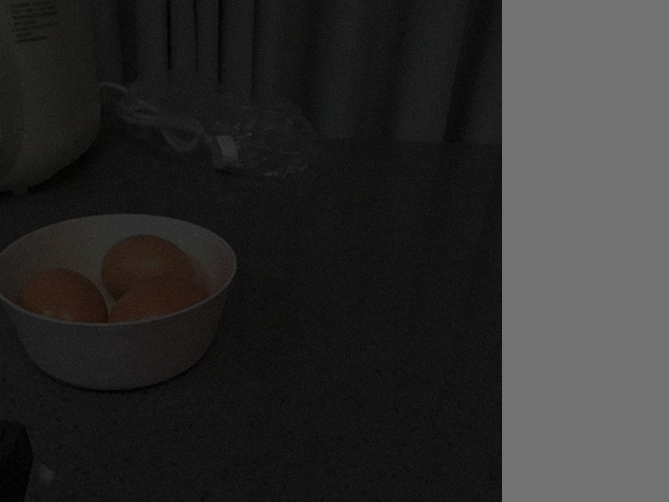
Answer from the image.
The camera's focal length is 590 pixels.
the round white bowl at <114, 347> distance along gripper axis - 133 mm
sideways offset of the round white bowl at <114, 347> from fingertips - Left by 50 mm
